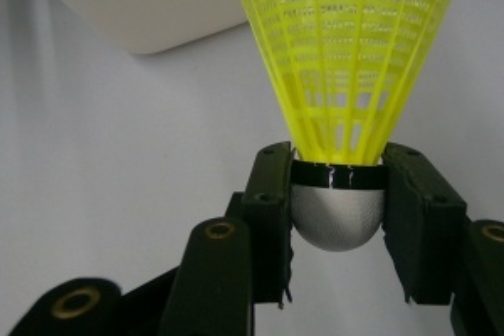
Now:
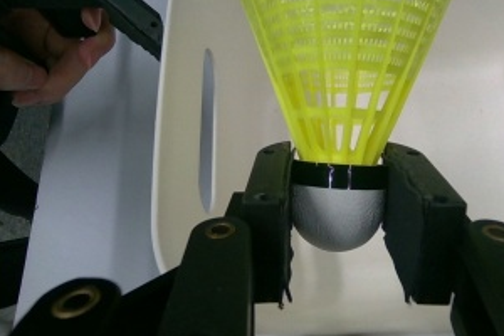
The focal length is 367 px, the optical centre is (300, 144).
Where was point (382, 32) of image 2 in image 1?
moved
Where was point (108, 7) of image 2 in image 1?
moved
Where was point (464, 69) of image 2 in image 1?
out of view
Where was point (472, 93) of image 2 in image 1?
out of view
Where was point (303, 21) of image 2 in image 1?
moved
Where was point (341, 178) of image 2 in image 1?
moved
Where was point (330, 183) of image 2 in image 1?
moved
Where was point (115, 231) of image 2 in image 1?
out of view
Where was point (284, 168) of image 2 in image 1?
on the gripper
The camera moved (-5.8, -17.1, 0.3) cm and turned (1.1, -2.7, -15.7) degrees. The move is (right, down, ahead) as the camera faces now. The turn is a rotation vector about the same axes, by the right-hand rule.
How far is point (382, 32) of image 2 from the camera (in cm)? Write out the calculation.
Same point in image 1: it moved, so can't triangulate
Depth ≈ 6.9 cm
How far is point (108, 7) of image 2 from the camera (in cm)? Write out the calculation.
Same point in image 1: it moved, so can't triangulate
Depth ≈ 16.5 cm
